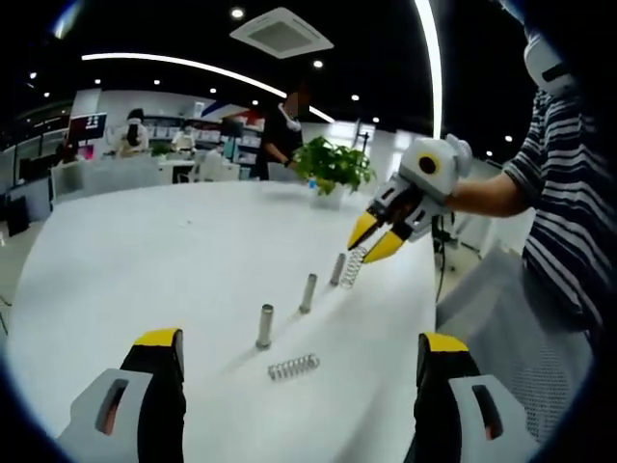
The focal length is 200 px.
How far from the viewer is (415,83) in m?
2.387

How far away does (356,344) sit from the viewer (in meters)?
0.225

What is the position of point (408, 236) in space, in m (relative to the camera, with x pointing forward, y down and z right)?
(0.210, -0.002, 0.115)

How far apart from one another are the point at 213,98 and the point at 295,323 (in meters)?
5.376

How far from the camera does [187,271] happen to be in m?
0.291

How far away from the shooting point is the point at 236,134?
3.277 m

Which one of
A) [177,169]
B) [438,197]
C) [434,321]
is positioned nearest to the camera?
[438,197]

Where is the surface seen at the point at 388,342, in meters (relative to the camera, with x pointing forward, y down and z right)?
(0.232, 0.139, 0.111)

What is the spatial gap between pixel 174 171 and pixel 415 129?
4891mm

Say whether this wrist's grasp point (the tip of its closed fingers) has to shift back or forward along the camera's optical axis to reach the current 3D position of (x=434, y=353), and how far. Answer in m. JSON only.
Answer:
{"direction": "back", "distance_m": 0.042}

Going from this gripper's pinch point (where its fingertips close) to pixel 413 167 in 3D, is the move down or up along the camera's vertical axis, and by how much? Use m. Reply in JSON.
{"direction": "up", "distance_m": 0.146}

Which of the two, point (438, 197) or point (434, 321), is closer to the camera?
point (438, 197)

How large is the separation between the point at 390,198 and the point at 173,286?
1.057 ft

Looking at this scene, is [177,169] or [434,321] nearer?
[434,321]

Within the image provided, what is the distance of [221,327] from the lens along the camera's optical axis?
0.689ft

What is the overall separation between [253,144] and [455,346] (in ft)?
16.693

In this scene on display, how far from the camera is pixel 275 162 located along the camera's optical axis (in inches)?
58.39

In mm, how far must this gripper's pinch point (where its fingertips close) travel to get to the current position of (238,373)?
109

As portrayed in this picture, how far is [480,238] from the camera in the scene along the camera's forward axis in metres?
3.395

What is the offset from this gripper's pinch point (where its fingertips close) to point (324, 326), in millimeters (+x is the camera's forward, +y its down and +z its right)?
(134, 56, 20)

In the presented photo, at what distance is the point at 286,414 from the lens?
12.9 centimetres

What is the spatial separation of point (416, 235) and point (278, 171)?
1.427 m

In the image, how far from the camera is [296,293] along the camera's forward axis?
306mm

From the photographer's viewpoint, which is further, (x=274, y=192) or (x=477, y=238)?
(x=477, y=238)

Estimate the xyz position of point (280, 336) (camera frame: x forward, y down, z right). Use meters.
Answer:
(0.221, 0.114, -0.031)

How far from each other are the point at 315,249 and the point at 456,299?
1.088 ft

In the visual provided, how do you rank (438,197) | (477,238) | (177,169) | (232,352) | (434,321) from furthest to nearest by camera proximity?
(477,238) > (177,169) > (434,321) > (438,197) > (232,352)
